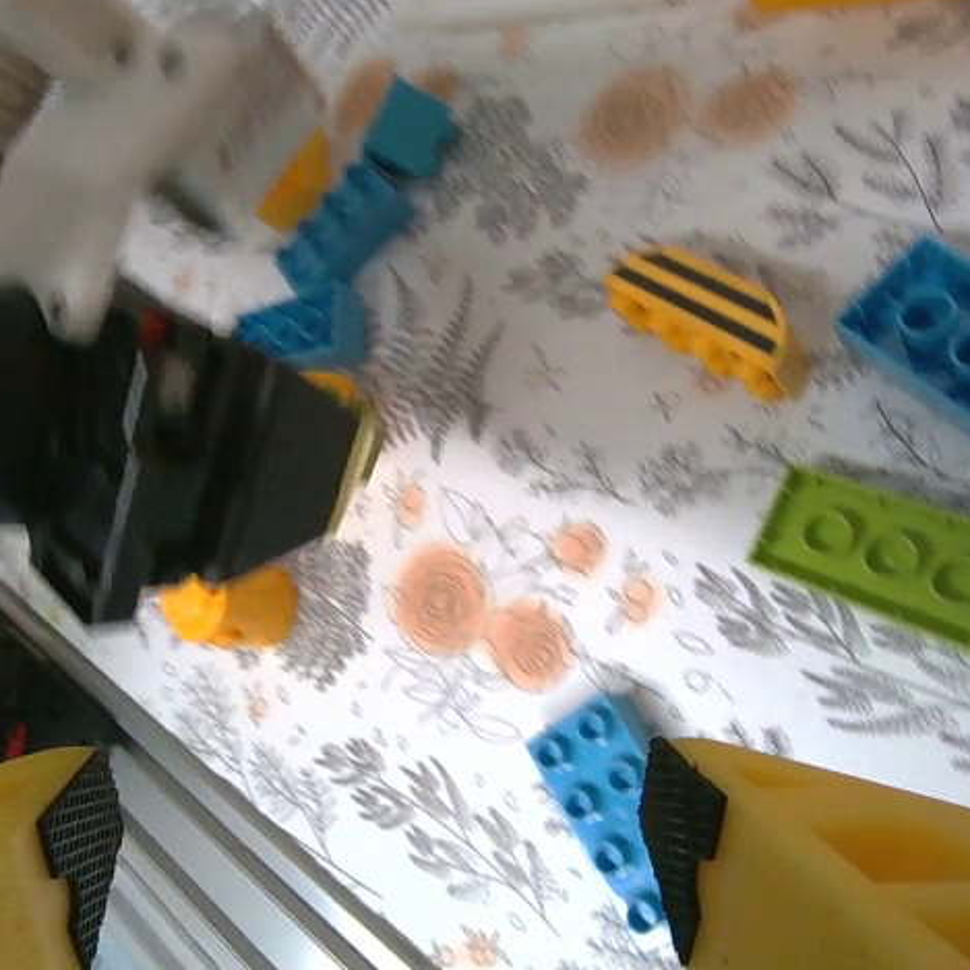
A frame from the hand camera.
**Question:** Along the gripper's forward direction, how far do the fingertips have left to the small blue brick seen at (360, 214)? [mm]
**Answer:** 297 mm

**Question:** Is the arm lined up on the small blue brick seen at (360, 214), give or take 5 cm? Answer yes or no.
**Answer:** yes

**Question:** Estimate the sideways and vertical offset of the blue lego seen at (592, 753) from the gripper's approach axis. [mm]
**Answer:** 66 mm right, 105 mm down

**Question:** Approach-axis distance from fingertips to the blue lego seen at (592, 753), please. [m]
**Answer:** 0.111 m

